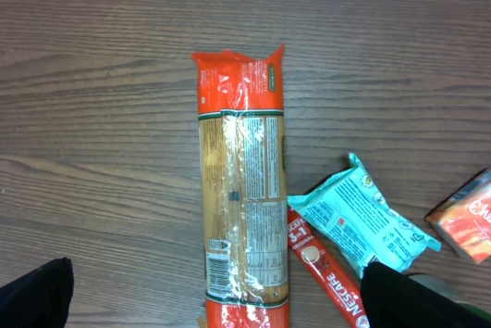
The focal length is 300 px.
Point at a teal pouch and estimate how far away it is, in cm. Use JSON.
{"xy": [344, 208], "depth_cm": 27.7}
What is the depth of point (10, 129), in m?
0.344
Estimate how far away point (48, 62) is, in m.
0.334
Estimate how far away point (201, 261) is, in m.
0.324
